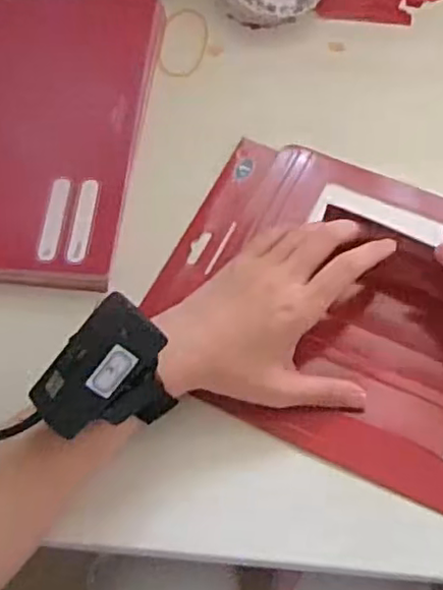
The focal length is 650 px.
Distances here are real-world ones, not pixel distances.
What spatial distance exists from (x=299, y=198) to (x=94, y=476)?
0.237 metres

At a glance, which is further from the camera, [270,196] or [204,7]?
[204,7]

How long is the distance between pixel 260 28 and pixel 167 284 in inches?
9.75

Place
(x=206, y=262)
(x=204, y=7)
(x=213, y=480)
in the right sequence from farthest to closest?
1. (x=204, y=7)
2. (x=206, y=262)
3. (x=213, y=480)

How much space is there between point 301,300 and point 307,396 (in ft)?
0.181

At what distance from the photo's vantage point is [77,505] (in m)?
0.354

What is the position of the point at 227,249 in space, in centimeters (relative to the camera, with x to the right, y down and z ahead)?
(0.4, -3.1, 44.8)

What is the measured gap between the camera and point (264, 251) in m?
0.386

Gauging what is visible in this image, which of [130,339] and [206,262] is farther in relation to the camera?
[206,262]

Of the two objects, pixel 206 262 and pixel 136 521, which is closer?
pixel 136 521

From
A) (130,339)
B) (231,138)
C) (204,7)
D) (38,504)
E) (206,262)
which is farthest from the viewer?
(204,7)

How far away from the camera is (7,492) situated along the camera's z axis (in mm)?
331

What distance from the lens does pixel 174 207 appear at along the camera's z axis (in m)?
0.464

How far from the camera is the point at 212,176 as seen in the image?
1.572ft

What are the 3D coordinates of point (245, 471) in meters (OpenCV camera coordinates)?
(0.014, 0.105, 0.380)

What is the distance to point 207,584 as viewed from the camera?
0.432 meters

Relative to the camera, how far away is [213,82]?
51.6cm

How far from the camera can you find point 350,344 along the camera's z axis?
435 mm

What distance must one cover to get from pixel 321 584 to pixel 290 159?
292mm

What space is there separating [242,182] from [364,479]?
22.2 centimetres

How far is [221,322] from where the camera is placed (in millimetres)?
364

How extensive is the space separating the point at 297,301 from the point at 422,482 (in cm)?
12.6

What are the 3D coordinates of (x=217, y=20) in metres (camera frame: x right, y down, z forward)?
(-0.003, -0.224, 0.551)
